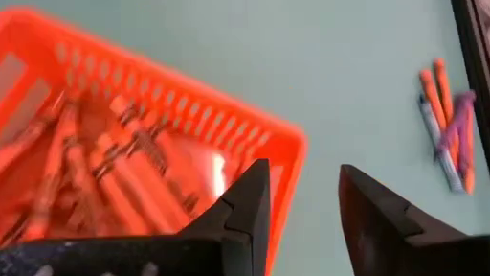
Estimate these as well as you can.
> In gripper coordinates, how is the orange tray at pixel column 34, row 57 offset from the fingertips, in inches? Format: JSON Use signs: + is left and down and forward.
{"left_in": 5.0, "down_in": -1.3, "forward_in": 2.2}
